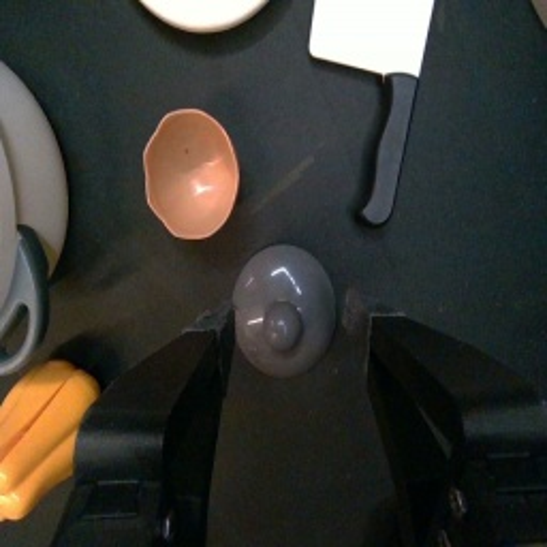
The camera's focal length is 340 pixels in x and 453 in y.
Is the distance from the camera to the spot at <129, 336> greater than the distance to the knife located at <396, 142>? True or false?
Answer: true
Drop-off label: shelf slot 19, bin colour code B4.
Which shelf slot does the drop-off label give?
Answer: The label gives shelf slot 19.
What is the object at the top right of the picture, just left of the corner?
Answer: It is a toy-like cleaver with a dark handle and a pale blade.
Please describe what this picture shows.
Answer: A gripper with two black fingers is over a round grey lid with a knob on a dark surface, with a small orange bowl, a cleaver, a yellow object and some pale round items around it.
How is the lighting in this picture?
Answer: Fairly dim, with some bright glare.
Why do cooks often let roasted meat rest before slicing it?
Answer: Resting helps the meat hold on to its juices when it is cut.
